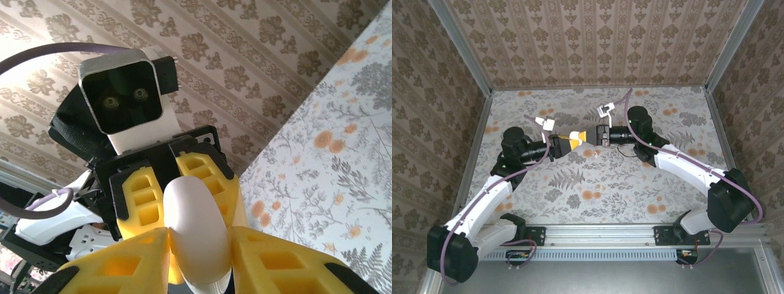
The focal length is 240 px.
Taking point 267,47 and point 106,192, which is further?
point 267,47

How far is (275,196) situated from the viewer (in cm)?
51.2

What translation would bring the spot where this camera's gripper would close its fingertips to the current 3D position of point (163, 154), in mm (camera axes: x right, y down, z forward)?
(-24, -30, 69)

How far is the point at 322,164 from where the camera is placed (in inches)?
17.61

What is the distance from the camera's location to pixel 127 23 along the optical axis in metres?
0.55

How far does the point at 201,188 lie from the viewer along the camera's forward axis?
0.312 ft

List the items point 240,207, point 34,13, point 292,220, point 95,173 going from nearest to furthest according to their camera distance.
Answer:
point 240,207 → point 95,173 → point 292,220 → point 34,13

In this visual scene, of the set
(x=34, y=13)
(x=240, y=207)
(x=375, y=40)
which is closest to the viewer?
(x=240, y=207)

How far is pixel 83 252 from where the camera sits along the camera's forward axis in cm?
40.2

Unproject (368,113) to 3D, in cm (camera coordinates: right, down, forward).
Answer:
(30.1, -6.0, 41.9)

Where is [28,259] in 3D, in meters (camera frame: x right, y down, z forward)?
(-0.283, 0.189, 0.396)

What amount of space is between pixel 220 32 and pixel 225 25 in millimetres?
18

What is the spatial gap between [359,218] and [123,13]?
611 millimetres

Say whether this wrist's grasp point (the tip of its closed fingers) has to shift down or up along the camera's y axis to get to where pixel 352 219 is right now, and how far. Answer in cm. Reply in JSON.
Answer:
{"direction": "down", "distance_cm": 7.2}

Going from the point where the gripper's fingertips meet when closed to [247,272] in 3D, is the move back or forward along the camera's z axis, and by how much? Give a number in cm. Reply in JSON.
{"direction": "back", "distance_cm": 2.9}

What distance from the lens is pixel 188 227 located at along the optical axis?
8.3cm

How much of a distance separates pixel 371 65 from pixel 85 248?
0.63m

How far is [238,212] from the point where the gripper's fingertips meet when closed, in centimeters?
2.9

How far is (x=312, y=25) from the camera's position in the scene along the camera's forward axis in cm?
59.1

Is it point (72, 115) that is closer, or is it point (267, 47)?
point (72, 115)

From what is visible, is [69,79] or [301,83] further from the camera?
[301,83]

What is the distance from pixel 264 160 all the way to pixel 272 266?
1.833 ft

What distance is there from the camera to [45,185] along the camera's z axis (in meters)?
0.69

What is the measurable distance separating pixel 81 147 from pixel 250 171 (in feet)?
1.62

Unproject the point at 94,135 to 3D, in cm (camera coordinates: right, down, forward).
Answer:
(-9.3, -1.1, 21.5)

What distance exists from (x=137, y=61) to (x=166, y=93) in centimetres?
3.3

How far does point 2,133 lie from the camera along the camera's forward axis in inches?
24.86
